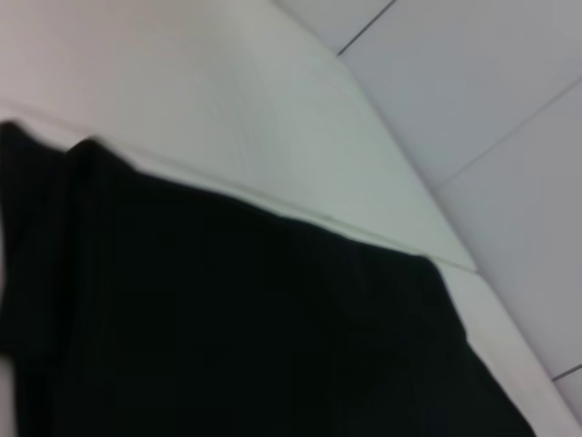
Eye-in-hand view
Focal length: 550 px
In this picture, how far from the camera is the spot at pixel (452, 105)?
1.063m
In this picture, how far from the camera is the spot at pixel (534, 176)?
0.951m
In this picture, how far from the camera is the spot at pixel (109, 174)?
0.361m
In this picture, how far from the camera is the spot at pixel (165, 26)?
0.593m
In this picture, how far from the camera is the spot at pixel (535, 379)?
0.811m
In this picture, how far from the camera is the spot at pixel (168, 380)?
0.288m
